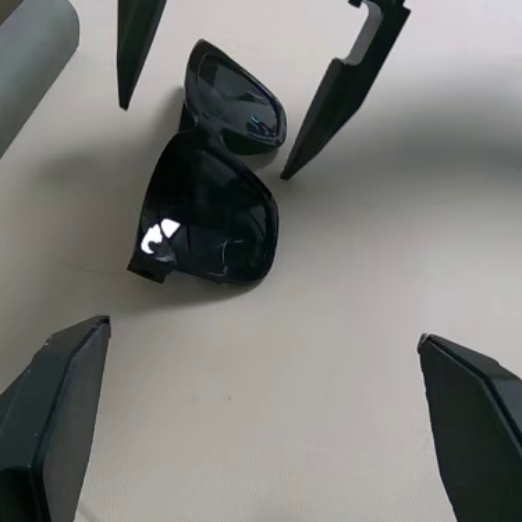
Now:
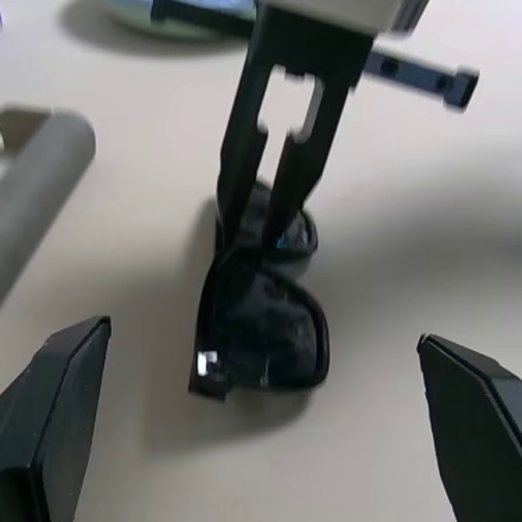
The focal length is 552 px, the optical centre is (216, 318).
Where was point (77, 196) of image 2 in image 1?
[59, 87]
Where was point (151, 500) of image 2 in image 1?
[144, 393]
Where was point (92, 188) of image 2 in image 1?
[76, 80]
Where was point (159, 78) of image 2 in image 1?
out of view
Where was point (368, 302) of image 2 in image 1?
[367, 213]
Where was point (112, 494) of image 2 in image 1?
[102, 386]
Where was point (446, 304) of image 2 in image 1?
[444, 219]
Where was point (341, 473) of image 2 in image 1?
[340, 375]
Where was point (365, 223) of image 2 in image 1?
[364, 135]
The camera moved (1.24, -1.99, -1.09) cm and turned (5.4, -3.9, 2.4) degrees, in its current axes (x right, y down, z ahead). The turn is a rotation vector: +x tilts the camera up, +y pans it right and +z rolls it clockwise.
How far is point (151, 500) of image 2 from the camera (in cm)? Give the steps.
Match in image 1: (144, 393)
Lens distortion: small
Without the rotation = (144, 393) rotated by (-5.4, 3.9, -2.4) degrees = (185, 448)
Shift in y = 448 − 500 = -52 px
Pixels from centre = 448 − 318 = 130 px
Depth = (focal length × move down − pixels from centre × move ahead) / shift = (552 × (-1.99) − 130 × (-1.09)) / (-52) = (-1098.48 − (-141.7)) / (-52) = -956.78 / (-52) = 18.4 cm
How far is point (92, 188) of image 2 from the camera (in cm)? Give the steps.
Match in image 1: (76, 80)
Lens distortion: small
Without the rotation = (76, 80) rotated by (-5.4, 3.9, -2.4) degrees = (111, 147)
Shift in y = 147 − 188 = -41 px
Pixels from centre = 147 − 318 = -171 px
Depth = (focal length × move down − pixels from centre × move ahead) / shift = (552 × (-1.99) − (-171) × (-1.09)) / (-41) = (-1098.48 − 186.39) / (-41) = -1284.87 / (-41) = 31.3 cm
